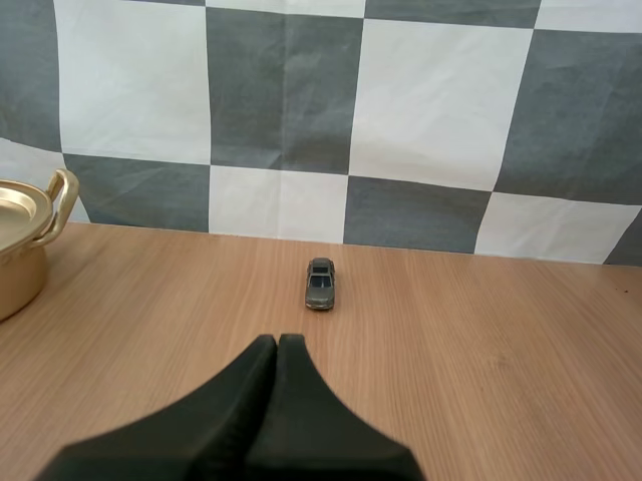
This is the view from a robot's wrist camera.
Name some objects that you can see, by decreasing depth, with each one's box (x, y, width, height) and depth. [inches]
1. gray toy car: [305, 258, 30, 52], 13.8 in
2. gold metal pot: [0, 169, 78, 152], 12.8 in

